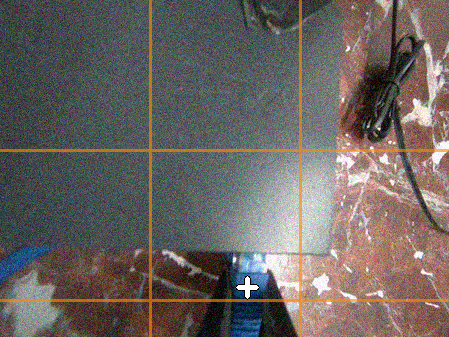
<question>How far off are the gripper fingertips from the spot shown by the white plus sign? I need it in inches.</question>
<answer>I estimate 0.8 inches.</answer>
